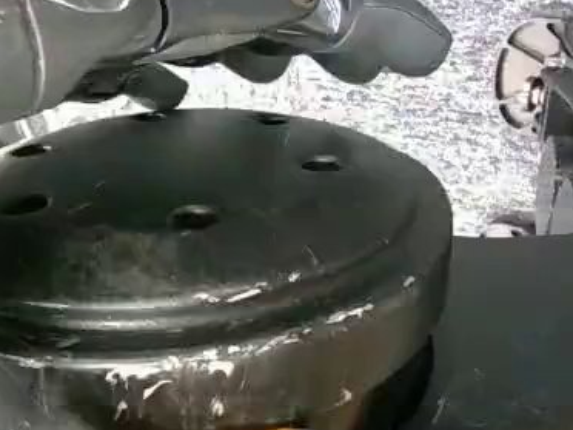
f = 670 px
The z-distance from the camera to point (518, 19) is 49.2 cm.
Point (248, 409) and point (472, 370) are 6.1 cm apart.
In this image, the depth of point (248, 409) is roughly 9.6 cm.
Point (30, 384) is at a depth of 9.1 cm.
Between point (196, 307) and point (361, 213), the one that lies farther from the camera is point (361, 213).
